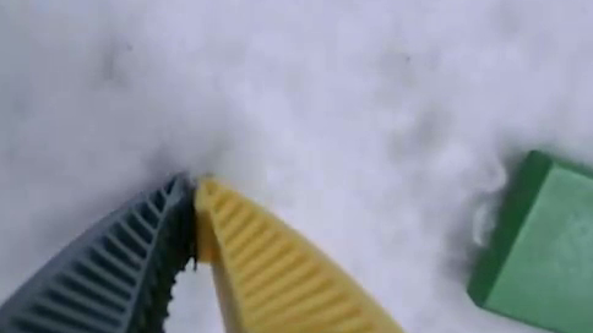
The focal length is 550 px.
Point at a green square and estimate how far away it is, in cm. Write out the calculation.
Position in the image: (550, 252)
Opposite edges: (539, 327), (591, 169)
Size in pixels = √((591 - 539)² + (327 - 169)²) = 166 px
Physical size ≈ 3.5 cm
Distance from the camera = focal length · physical size / size in pixels = 550 · 3.5 / 166 = 11.6 cm
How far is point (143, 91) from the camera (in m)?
0.119
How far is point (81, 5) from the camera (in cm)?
11.6
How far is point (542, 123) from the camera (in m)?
0.118
